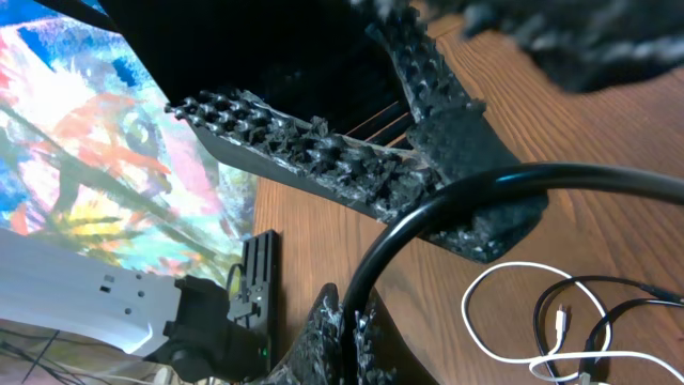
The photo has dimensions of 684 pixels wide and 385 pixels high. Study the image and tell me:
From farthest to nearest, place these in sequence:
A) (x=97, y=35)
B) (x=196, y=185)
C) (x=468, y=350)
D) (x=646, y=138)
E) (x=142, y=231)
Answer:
(x=142, y=231), (x=196, y=185), (x=97, y=35), (x=646, y=138), (x=468, y=350)

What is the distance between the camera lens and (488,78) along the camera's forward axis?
575 mm

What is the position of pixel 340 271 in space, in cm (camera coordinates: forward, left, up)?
(48.4, -0.2, -11.2)

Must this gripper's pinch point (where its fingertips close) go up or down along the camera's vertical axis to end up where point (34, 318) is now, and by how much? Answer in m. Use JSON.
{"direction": "down", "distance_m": 0.062}

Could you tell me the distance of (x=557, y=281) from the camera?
0.346 metres

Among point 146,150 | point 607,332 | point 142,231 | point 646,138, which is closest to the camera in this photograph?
point 607,332

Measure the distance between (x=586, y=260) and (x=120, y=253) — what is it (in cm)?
125.9

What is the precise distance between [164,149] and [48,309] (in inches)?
26.73

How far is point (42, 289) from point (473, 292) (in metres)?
0.395

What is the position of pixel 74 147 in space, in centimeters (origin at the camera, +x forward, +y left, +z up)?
(83.9, 64.7, 10.7)

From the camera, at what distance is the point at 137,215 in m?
1.024

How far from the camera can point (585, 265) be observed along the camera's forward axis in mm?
343

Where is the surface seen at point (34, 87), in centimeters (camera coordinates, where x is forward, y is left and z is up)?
(72.7, 64.4, 21.9)

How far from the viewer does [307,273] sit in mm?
510

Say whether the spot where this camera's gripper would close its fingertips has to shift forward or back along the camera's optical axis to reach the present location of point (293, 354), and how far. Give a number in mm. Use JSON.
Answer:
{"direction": "back", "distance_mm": 34}

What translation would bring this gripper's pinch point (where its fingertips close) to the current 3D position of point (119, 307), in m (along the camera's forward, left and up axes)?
(0.204, 0.191, -0.066)

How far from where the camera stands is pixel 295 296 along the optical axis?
1.618 ft

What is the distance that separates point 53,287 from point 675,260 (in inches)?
20.90

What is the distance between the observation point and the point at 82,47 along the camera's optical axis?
0.686m

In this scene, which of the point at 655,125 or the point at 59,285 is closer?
the point at 59,285

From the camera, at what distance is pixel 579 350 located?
305mm

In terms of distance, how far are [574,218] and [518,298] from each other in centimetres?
11.0

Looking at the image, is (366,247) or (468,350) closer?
(468,350)

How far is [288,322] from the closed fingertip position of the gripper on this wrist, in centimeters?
41.1

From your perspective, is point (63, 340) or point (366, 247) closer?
point (63, 340)

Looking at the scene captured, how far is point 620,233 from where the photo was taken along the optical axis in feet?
1.131

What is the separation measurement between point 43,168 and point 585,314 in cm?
113.4
